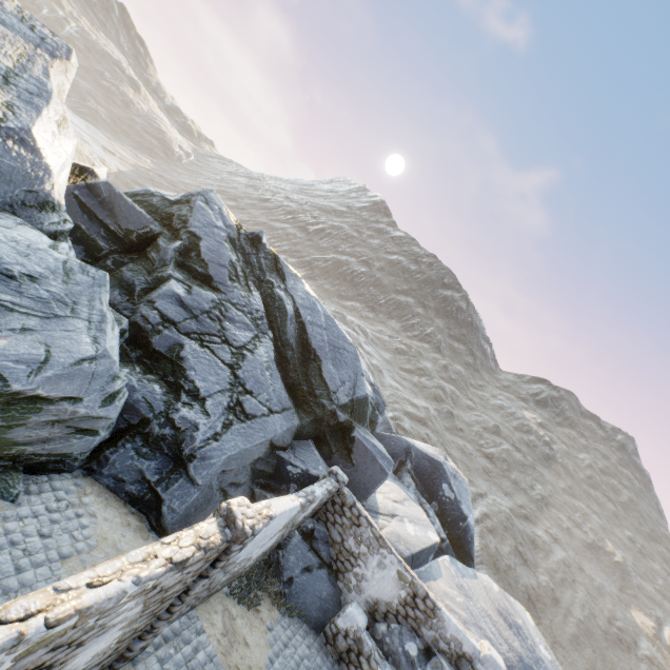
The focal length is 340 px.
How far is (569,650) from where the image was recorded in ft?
96.2

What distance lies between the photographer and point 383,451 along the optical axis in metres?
14.6

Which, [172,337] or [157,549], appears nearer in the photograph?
[157,549]

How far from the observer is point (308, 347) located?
47.6 feet

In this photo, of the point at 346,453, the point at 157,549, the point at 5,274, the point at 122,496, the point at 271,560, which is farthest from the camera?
the point at 346,453

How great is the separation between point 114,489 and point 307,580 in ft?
20.1

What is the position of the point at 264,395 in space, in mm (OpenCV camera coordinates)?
(-2299, 1992, 11062)

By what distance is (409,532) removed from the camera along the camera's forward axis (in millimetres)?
13755

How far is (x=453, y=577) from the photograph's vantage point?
1380 cm

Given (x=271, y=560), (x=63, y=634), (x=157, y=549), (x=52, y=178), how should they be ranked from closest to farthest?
(x=63, y=634) < (x=157, y=549) < (x=52, y=178) < (x=271, y=560)

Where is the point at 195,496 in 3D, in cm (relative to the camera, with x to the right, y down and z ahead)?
(-360, 417, 869)

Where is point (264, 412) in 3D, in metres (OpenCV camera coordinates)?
(-2.21, 2.45, 10.63)

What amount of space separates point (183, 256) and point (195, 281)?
1.31m

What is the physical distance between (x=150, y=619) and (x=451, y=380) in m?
72.4

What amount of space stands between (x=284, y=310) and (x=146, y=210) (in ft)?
25.5

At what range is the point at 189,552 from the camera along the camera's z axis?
4.74 meters

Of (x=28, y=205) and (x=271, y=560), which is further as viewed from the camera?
(x=271, y=560)

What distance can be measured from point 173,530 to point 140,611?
4.27 metres

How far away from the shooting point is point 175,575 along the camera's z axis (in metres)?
4.65

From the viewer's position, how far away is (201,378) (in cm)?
969

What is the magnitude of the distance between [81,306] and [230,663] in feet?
27.5

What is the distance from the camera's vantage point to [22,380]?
5523mm

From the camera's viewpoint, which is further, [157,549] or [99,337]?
[99,337]
